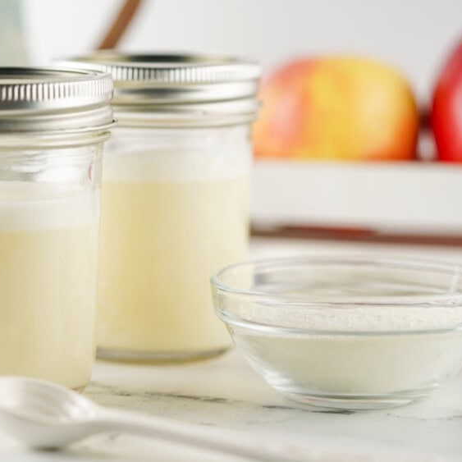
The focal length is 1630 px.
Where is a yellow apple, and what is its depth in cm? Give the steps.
Pixel: (336, 111)
Endpoints: (260, 112), (418, 111)
Apparent size = √((418 − 260)² + (112 − 111)²) = 158 px
True size ≈ 7.8 cm
Distance = focal length × true size ÷ apparent size = 1630 × 7.8 ÷ 158 = 80.5 cm
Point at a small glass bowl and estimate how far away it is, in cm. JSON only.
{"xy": [356, 326], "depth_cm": 51.2}
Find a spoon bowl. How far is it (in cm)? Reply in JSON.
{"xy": [37, 410], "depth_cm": 48.6}
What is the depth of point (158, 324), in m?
0.58
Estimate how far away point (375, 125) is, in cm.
80.0
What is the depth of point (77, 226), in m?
0.52
